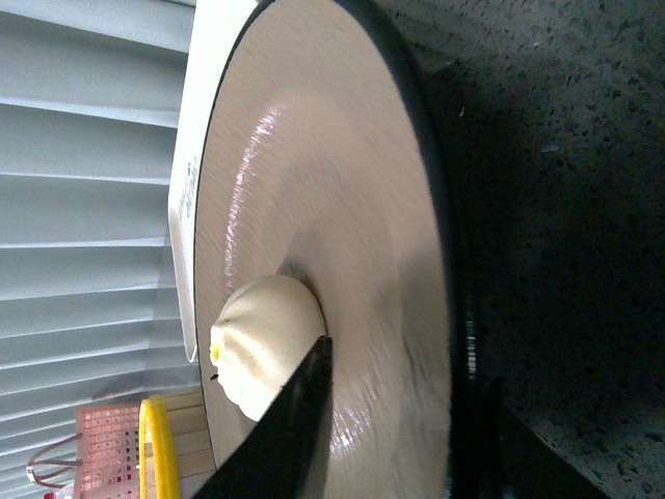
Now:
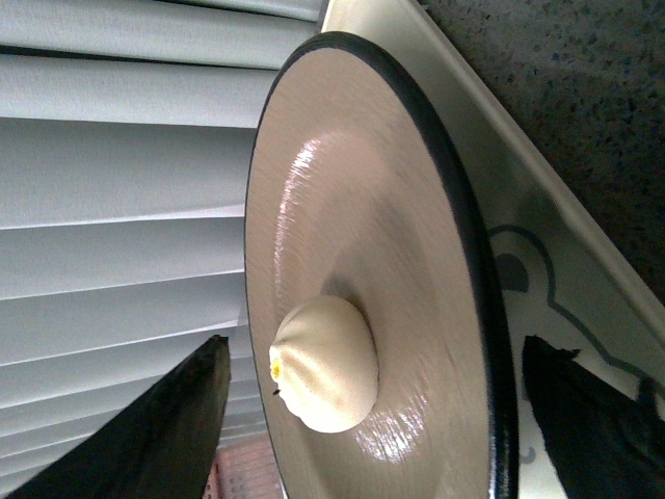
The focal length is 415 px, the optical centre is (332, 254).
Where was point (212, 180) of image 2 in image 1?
[142, 87]
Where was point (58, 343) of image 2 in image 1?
[7, 235]
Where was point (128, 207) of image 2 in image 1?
[78, 96]
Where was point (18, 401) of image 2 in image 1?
out of view
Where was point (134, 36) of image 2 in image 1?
out of view
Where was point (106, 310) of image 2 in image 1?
[51, 211]
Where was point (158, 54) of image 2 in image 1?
out of view
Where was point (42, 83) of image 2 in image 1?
out of view
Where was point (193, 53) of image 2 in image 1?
out of view
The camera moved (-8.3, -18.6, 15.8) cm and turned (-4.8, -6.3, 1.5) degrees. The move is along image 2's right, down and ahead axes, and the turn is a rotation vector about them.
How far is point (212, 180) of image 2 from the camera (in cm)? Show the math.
In image 1: (142, 87)
Lens distortion: small
Without the rotation = (142, 87) rotated by (4.8, 6.3, -1.5) degrees = (184, 58)
Parallax in y = 58 - 180 = -122 px
Pixels from centre = 58 - 254 = -196 px
Depth = (focal length * move down - pixels from centre * move ahead) / parallax = (415 * (-18.6) - (-196) * 15.8) / (-122) = (-7719 - (-3096.8)) / (-122) = -4622.2 / (-122) = 37.9 cm
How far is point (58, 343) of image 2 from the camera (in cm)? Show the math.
In image 1: (7, 235)
Lens distortion: small
Without the rotation = (7, 235) rotated by (4.8, 6.3, -1.5) degrees = (73, 210)
Parallax in y = 210 - 343 = -133 px
Pixels from centre = 210 - 254 = -44 px
Depth = (focal length * move down - pixels from centre * move ahead) / parallax = (415 * (-18.6) - (-44) * 15.8) / (-133) = (-7719 - (-695.2)) / (-133) = -7023.8 / (-133) = 52.8 cm
